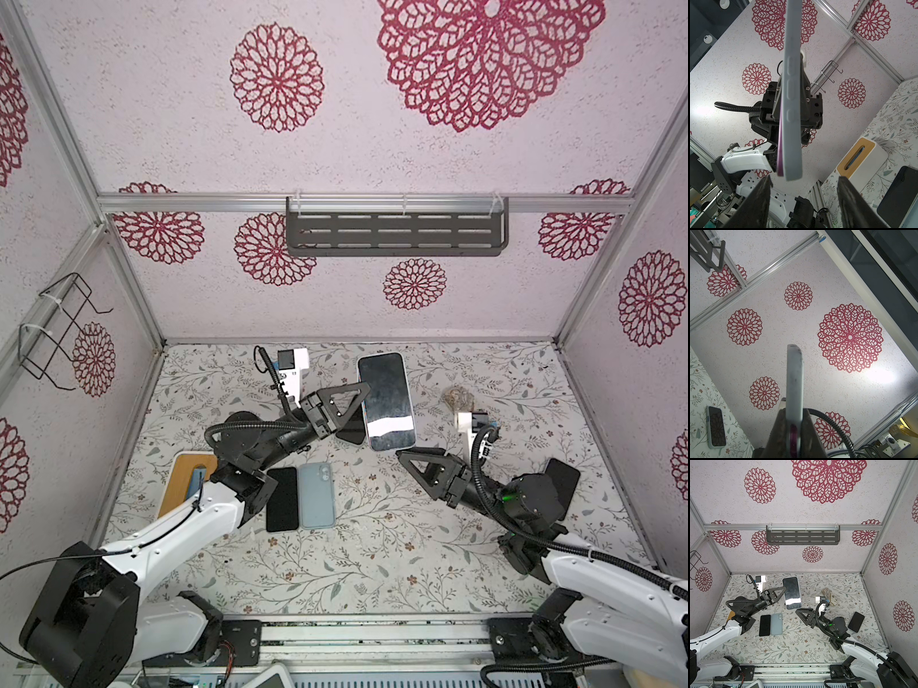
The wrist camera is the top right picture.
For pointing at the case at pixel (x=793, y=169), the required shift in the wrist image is up.
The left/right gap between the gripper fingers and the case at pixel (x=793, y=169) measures 0.6 cm to the left.
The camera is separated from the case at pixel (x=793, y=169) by 6.7 cm.
